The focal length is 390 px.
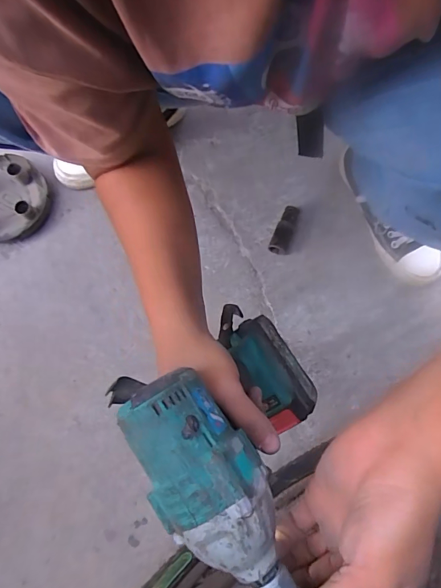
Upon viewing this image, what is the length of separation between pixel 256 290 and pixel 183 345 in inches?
14.11

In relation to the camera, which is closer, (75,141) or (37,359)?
(75,141)

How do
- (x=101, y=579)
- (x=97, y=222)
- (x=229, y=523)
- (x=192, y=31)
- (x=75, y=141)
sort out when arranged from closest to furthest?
(x=229, y=523), (x=192, y=31), (x=75, y=141), (x=101, y=579), (x=97, y=222)

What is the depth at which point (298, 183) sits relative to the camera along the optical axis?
665 mm

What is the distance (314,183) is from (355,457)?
524mm

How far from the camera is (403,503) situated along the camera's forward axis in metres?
0.19

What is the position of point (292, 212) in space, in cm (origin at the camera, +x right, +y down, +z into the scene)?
(11.5, -12.9, 63.5)

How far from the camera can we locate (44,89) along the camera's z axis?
0.28m

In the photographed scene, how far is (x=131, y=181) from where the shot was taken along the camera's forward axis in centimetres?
37.4

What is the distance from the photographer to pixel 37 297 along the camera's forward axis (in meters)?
0.63

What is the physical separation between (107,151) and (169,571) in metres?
0.41

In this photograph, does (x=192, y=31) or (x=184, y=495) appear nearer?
(x=184, y=495)

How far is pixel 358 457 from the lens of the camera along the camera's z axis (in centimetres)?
21.8

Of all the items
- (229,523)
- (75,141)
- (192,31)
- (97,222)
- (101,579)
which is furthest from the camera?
(97,222)

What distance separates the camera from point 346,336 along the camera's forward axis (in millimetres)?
600

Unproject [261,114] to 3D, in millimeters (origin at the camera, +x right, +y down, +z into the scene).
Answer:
(70, -305, 692)

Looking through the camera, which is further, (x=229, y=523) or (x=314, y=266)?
(x=314, y=266)

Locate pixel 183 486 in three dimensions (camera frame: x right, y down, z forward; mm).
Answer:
(-20, 105, 207)

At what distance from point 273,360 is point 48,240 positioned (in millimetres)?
455

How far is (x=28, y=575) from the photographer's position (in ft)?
1.73

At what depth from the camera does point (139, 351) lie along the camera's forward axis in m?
0.60

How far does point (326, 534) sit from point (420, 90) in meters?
0.31

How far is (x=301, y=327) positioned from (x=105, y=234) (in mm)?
354
